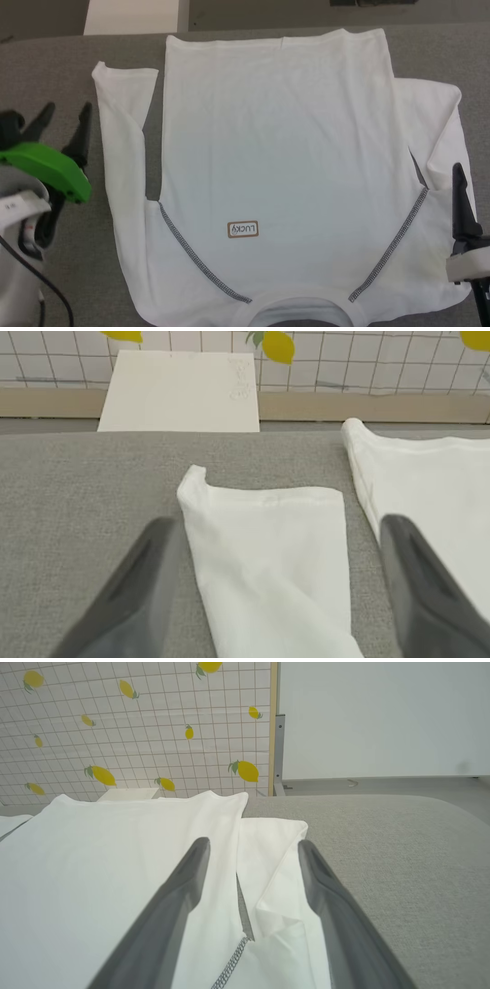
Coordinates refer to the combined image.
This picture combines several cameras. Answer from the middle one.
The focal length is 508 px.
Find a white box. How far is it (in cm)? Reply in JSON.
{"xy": [179, 391], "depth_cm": 76.6}
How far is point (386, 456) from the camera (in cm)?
35.8
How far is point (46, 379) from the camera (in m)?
0.86
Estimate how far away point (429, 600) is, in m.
0.10
